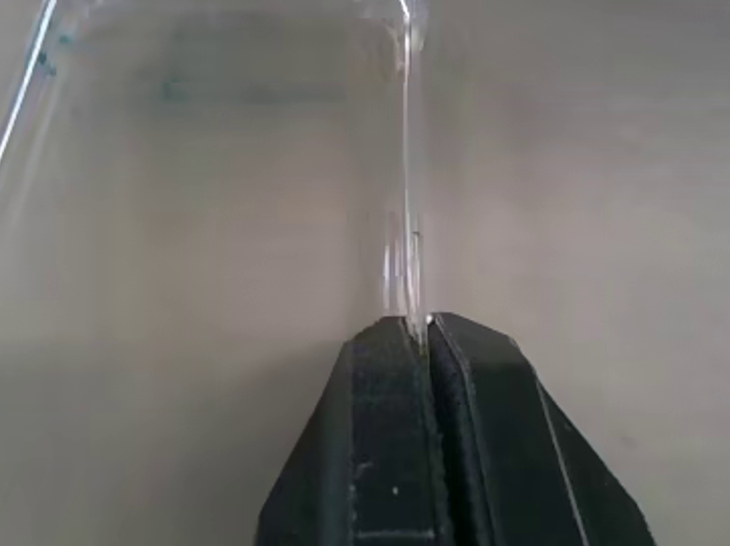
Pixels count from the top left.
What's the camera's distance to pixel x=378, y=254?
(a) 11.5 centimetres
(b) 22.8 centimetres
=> a
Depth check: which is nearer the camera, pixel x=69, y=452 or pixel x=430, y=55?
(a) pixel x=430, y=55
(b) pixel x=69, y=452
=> b
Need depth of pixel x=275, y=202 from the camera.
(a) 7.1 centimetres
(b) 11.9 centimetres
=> b
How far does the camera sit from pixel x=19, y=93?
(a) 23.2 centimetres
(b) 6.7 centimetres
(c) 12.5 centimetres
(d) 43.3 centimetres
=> c
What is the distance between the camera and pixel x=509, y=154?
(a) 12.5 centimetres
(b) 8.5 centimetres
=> a
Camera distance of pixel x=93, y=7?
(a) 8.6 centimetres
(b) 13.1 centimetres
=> b
